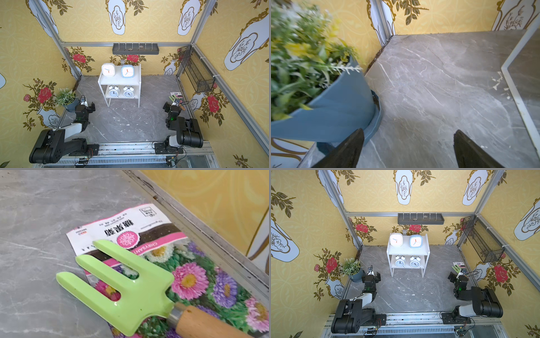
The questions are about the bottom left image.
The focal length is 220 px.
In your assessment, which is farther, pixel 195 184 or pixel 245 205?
pixel 195 184

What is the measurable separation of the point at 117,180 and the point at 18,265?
19.8 centimetres

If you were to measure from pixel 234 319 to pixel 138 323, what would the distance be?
74 mm

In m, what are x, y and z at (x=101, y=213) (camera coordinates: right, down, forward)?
(-0.045, -0.049, 0.292)

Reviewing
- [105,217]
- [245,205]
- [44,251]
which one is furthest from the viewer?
[245,205]

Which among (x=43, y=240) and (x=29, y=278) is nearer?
(x=29, y=278)

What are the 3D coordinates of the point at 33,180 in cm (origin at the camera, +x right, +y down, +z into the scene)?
(-16.2, -11.1, 34.1)

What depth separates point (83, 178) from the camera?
1.150 ft

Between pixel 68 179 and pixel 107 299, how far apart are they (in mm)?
230

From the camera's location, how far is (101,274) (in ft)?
0.689

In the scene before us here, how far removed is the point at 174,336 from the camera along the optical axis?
183 millimetres

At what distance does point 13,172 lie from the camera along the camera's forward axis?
14.08 inches

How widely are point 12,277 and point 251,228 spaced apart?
0.276m

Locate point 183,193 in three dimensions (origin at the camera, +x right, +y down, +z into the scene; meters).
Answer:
(0.067, -0.082, 0.370)

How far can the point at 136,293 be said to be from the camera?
0.662 feet

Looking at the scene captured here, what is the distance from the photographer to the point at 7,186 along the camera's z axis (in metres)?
0.326

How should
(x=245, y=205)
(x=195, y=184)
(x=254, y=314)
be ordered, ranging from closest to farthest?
(x=254, y=314)
(x=245, y=205)
(x=195, y=184)

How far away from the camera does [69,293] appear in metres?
0.202

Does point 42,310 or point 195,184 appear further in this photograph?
point 195,184

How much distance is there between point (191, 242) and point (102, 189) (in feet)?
0.489

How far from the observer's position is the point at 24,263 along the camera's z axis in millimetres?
222

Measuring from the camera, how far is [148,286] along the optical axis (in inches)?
8.24

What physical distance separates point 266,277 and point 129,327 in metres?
0.159
